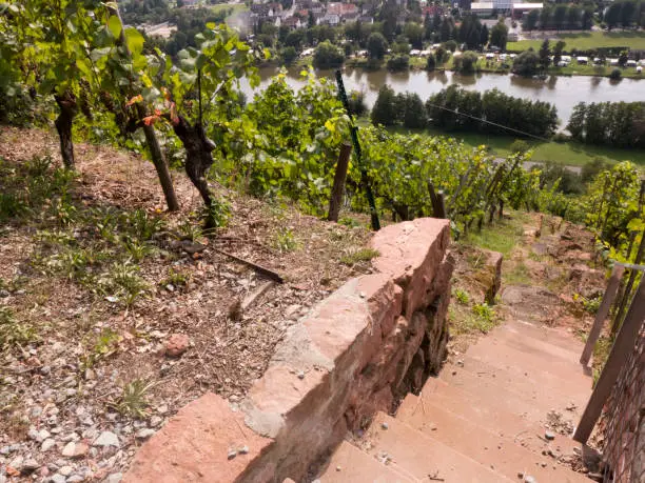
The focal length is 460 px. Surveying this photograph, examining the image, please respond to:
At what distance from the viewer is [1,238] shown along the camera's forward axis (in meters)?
2.91

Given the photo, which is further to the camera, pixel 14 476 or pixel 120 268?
pixel 120 268

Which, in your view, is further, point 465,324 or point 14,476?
point 465,324

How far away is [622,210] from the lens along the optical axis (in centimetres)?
1011

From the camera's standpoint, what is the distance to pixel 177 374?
2.22 meters

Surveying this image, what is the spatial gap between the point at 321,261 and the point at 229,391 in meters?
1.27

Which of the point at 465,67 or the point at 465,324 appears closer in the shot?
the point at 465,324

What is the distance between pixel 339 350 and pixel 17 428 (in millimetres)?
1418

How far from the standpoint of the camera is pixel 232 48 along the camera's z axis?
2.84 meters

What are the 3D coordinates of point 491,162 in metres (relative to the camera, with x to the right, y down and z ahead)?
(4.49, -2.10, 12.32)

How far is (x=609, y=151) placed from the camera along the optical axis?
139ft

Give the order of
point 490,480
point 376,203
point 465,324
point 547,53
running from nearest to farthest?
point 490,480, point 465,324, point 376,203, point 547,53

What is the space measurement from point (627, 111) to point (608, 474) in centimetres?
4628

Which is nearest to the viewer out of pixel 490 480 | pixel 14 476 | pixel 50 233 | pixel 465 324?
pixel 14 476

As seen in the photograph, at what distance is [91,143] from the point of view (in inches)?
199

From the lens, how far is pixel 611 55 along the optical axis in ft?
222

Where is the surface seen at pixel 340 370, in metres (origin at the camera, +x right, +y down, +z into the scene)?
(0.10, 0.67, 2.41)

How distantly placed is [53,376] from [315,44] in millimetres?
72921

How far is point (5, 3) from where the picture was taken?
2.70 m

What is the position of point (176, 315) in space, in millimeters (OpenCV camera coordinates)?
(-822, 415, 2613)

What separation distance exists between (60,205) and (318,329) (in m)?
2.02

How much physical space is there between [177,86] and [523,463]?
10.4 ft

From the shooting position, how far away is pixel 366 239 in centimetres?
361
